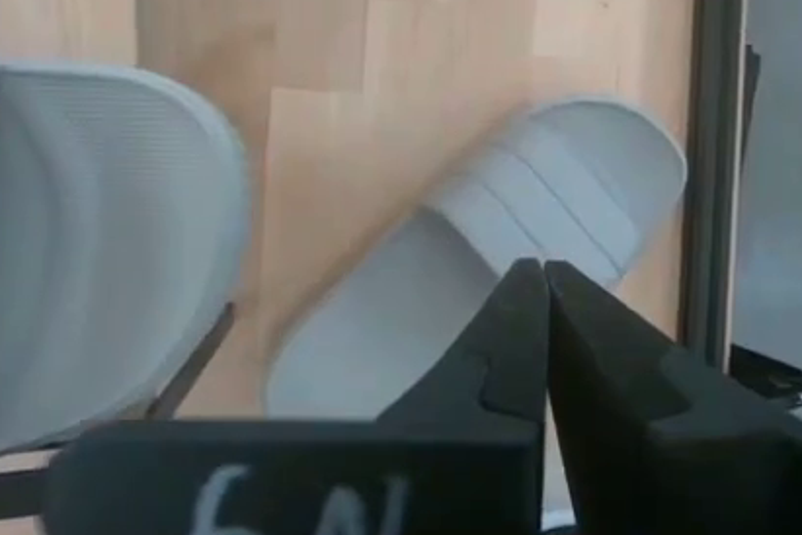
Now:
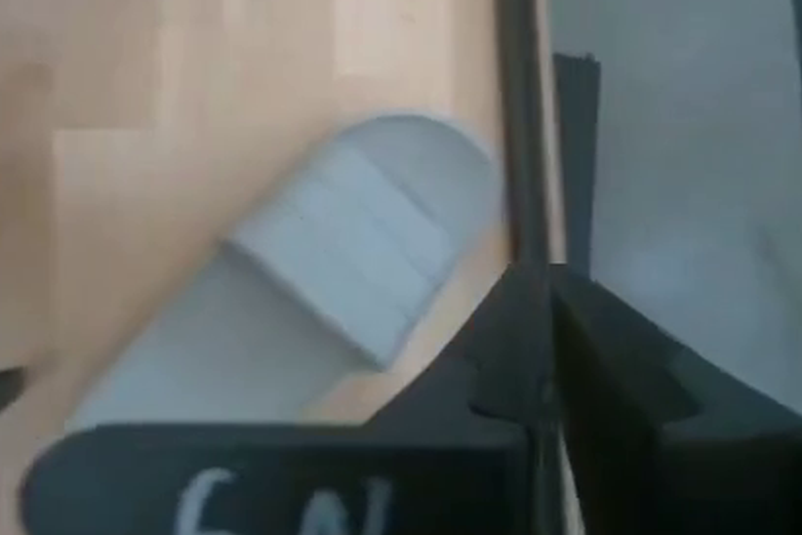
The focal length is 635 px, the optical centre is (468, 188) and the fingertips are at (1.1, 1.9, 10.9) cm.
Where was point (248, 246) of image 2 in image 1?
[443, 212]
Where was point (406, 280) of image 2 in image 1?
[594, 263]
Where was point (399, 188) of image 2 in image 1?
[593, 173]
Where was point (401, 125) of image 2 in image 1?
[595, 111]
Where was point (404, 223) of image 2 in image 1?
[597, 209]
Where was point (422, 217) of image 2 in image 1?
[611, 204]
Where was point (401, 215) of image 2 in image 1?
[594, 200]
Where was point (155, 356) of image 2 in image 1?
[349, 311]
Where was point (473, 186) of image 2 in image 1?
[660, 179]
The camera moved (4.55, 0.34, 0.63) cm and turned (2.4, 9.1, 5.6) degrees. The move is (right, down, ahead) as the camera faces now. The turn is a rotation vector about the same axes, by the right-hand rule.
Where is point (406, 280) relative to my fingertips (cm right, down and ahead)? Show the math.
In image 1: (594, 263)
Lens distortion: small
Without the rotation = (594, 263) rotated by (-2.4, -9.1, -5.6) degrees = (500, 281)
Shift in x = 500 − 406 = 94 px
Pixels from centre = 500 − 468 = 32 px
Depth = (focal length × move right − pixels from centre × move ahead) / shift = (635 × 4.55 − 32 × 0.63) / 94 = (2889.25 − 20.16) / 94 = 2869.09 / 94 = 30.5 cm
Right of the camera = (x − centre x) × depth / focal length = (406 − 468) × 30.5 / 635 = -3.0 cm
Down from the camera = (y − centre y) × depth / focal length = (280 − 188) × 30.5 / 635 = 4.4 cm
Offset = (right, down, depth) − fingertips = (-3.0, 4.4, 30.5) − (1.1, 1.9, 10.9) = (-4.1, 2.5, 19.6) cm
Between the fingers? no
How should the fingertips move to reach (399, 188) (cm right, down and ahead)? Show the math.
In image 1: (593, 173)
Lens distortion: small
Without the rotation = (593, 173) rotated by (-2.4, -9.1, -5.6) degrees = (490, 193)
Shift in x = 490 − 399 = 91 px
Pixels from centre = 490 − 468 = 22 px
Depth = (focal length × move right − pixels from centre × move ahead) / shift = (635 × 4.55 − 22 × 0.63) / 91 = (2889.25 − 13.86) / 91 = 2875.39 / 91 = 31.6 cm
Right of the camera = (x − centre x) × depth / focal length = (399 − 468) × 31.6 / 635 = -3.4 cm
Down from the camera = (y − centre y) × depth / focal length = (188 − 188) × 31.6 / 635 = 0.0 cm
Offset = (right, down, depth) − fingertips = (-3.4, 0.0, 31.6) − (1.1, 1.9, 10.9) = (-4.5, -1.9, 20.7) cm
Between the fingers? no
